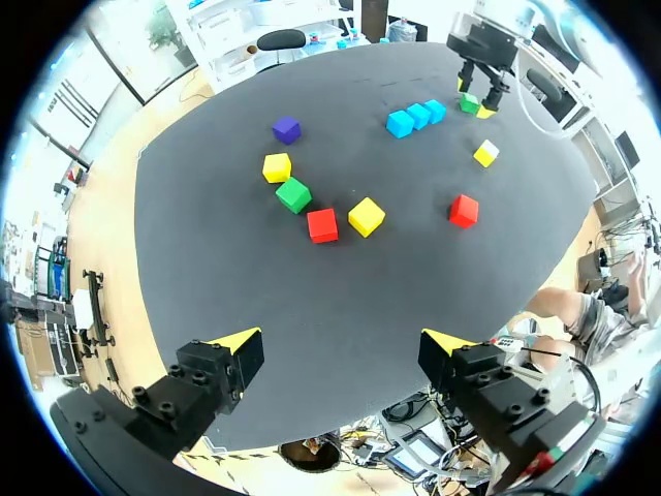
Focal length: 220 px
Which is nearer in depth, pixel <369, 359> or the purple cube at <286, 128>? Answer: Pixel <369, 359>
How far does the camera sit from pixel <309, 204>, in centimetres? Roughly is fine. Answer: 28 cm
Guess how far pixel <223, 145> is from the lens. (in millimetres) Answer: 312 mm
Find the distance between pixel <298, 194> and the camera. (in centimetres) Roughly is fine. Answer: 25 cm
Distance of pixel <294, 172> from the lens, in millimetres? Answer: 291 mm
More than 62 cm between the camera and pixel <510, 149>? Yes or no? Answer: No
